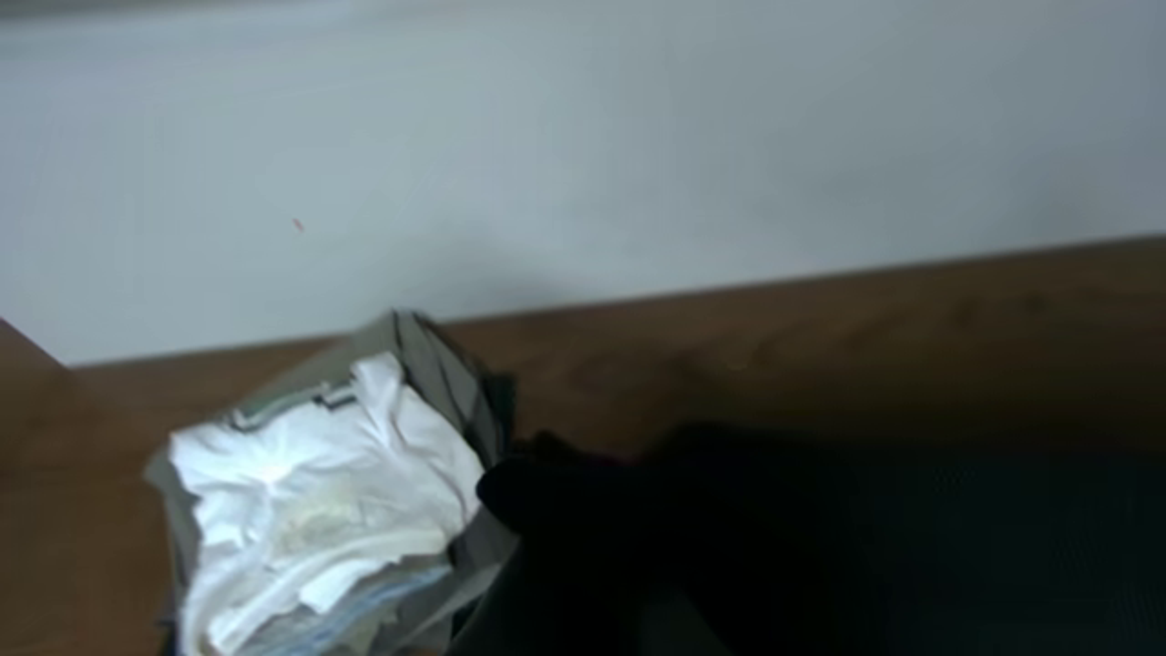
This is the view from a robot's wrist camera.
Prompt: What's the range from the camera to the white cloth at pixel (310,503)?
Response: Approximately 46.2cm

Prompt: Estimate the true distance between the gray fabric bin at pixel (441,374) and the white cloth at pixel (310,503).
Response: Approximately 15.6cm

